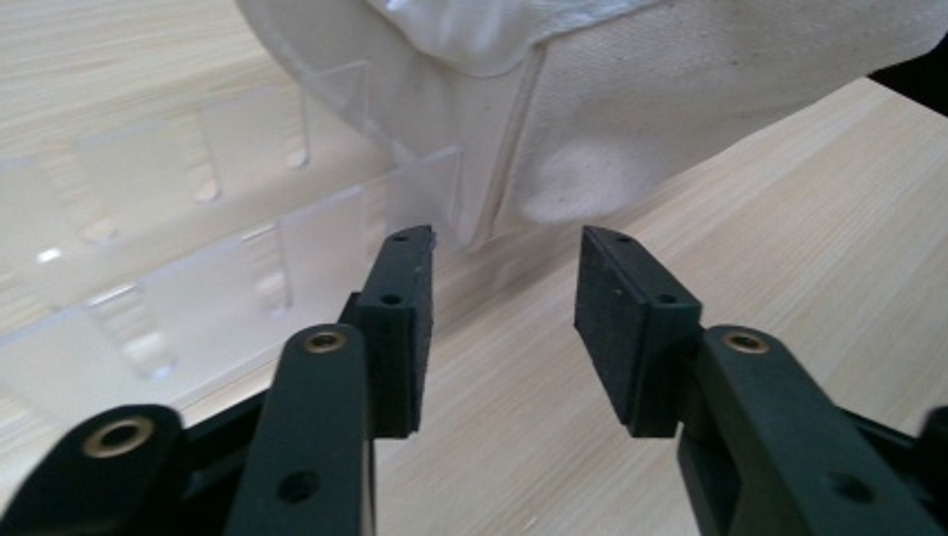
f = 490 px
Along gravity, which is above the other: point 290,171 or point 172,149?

point 172,149

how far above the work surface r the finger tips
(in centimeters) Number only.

8.8

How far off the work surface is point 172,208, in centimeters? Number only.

3.2

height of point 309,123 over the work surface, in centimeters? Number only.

4.8

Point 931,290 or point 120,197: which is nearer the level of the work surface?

point 931,290

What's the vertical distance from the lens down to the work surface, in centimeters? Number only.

17.6

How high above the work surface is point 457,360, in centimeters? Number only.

0.0

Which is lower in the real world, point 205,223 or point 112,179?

point 205,223

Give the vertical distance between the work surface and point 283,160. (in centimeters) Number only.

3.5

